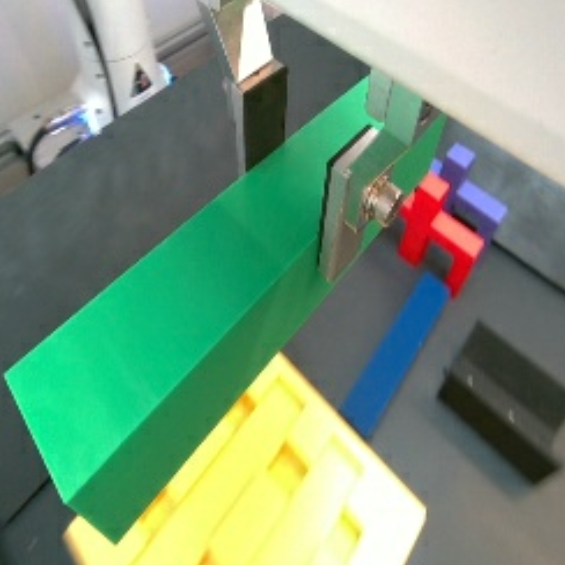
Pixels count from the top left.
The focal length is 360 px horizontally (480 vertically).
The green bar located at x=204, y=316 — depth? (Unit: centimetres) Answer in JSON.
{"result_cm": 12.5}
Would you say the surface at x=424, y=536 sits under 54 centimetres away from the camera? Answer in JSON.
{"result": true}
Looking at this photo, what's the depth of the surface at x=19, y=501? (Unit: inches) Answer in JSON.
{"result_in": 14.2}
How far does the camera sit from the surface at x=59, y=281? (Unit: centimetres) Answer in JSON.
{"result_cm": 38.2}
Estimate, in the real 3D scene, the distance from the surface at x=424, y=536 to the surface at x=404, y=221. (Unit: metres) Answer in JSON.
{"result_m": 0.345}
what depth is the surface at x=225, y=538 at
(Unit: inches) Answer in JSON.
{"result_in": 12.3}
